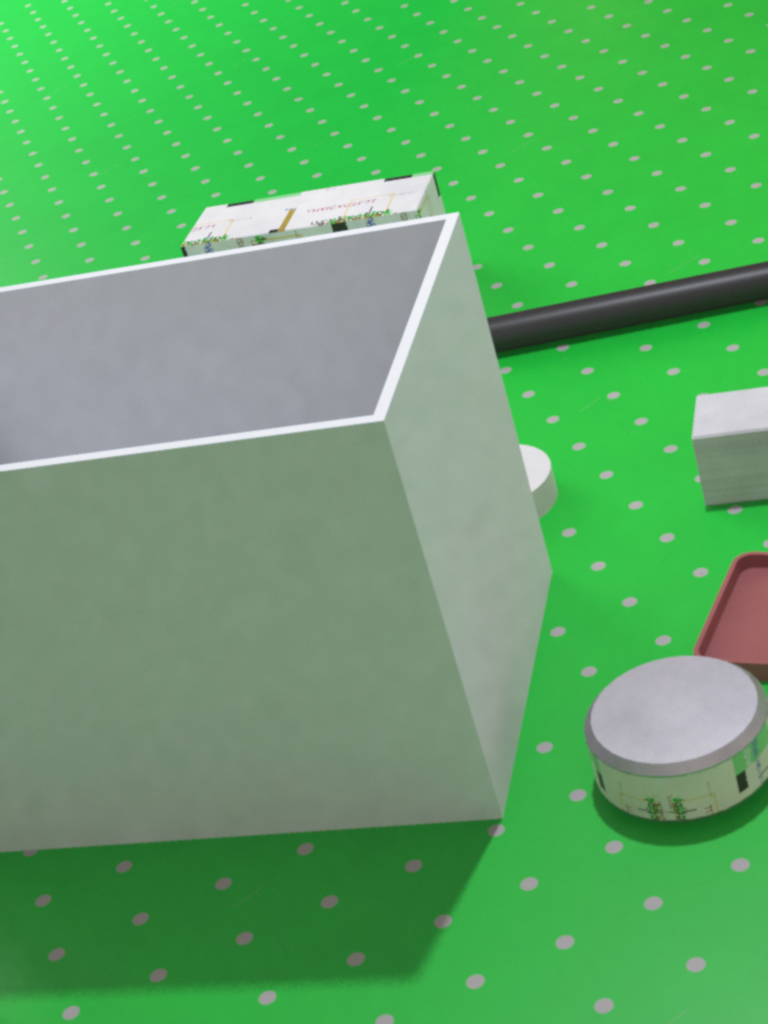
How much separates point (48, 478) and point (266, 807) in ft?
0.66

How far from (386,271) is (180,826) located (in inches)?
11.64

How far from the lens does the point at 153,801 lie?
94.0cm

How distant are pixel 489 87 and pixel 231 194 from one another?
26.0 centimetres

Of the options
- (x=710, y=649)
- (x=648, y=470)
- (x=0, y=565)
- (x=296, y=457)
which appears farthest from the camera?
(x=648, y=470)

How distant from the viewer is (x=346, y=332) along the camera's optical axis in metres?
1.00

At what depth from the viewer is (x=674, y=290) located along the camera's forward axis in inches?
49.65

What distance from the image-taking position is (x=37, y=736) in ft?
3.05

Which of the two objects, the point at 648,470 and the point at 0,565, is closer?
the point at 0,565

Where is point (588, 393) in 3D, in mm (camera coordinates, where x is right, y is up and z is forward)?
(130, 75, 1223)

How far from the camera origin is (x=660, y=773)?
851 mm

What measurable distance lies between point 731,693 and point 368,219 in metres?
0.60

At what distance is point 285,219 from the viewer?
140.6 cm

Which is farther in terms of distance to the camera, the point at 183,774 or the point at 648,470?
the point at 648,470

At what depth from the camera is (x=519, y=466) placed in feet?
3.34

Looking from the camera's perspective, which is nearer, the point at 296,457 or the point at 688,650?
the point at 296,457

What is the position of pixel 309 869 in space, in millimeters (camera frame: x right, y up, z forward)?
(-35, -169, 907)

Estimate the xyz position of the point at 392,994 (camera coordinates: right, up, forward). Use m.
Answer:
(0.004, -0.207, 0.825)

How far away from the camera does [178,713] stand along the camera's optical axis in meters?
0.90

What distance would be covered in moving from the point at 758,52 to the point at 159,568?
3.239 ft

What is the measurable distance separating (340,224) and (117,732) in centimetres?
56.3

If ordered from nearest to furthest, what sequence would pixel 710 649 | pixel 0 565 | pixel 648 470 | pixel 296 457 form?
pixel 296 457 → pixel 0 565 → pixel 710 649 → pixel 648 470

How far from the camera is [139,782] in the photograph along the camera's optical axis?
93.4cm
